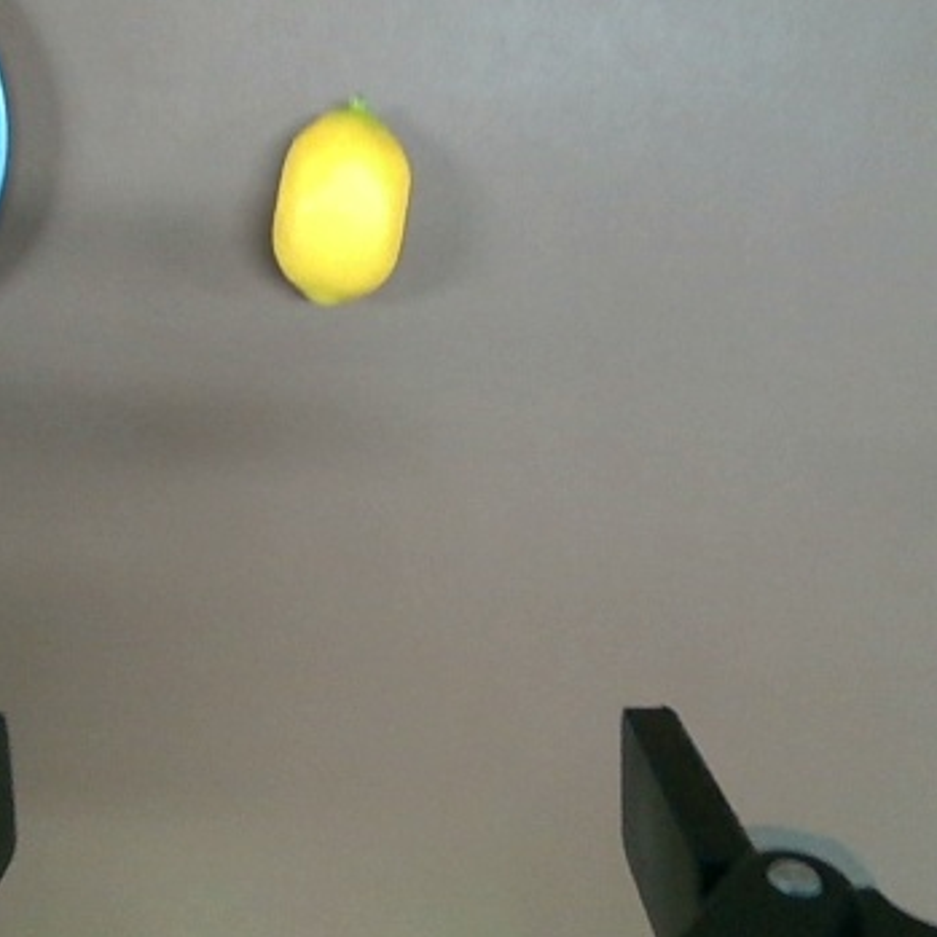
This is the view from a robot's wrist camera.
Does the robot need to move its hand up or down, as its camera sees things, to point at the lemon?
=> Camera frame says up.
How far does the hand have to reach forward to get level with the lemon?
=> Around 0.293 m forward.
